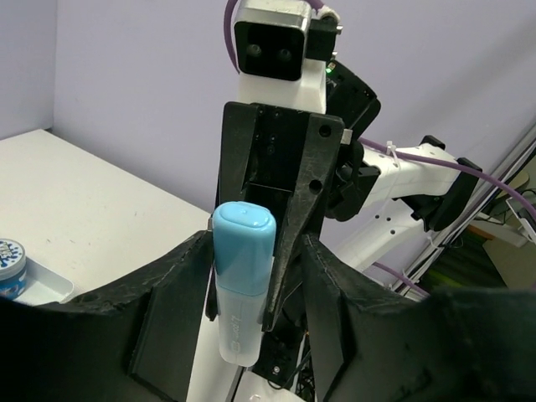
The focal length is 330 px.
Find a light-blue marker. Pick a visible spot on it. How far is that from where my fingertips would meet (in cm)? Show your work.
Where the fingertips would meet: pixel (254, 240), depth ≈ 14.9 cm
Light-blue marker: pixel (243, 225), depth ≈ 11.3 cm
Forward = object depth − fingertip depth = 11.3 − 14.9 = -3.6 cm
Right of the fingertips ≈ -0.2 cm
Down from the fingertips ≈ -0.9 cm
Total distance = √(forward² + right² + down²) = √((-3.6)² + (-0.2)² + (-0.9)²) = 3.7 cm
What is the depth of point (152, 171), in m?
0.859
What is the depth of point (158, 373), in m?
0.083
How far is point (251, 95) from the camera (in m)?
0.213
